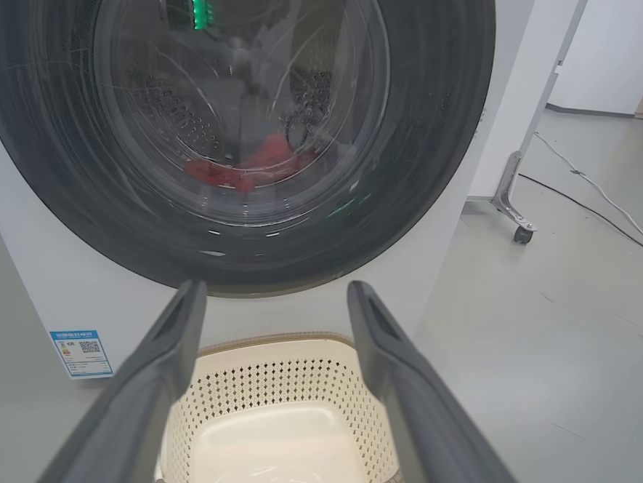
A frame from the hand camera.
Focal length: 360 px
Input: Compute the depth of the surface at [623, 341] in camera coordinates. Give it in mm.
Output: Depth: 794 millimeters.
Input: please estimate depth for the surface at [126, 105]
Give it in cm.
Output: Around 33.8 centimeters.
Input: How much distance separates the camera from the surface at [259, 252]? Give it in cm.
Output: About 40.8 centimeters from the camera.
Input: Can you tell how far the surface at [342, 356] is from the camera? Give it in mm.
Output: Looks like 504 millimeters.
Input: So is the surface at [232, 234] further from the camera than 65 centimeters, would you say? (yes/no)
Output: No.
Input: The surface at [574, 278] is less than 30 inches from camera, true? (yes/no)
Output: No.
